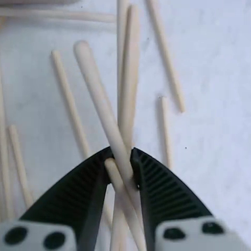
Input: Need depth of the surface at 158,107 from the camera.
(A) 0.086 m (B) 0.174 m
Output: B
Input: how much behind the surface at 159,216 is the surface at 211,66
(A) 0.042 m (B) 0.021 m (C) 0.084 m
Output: C
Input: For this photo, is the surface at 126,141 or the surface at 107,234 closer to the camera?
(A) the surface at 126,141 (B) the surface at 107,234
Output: A
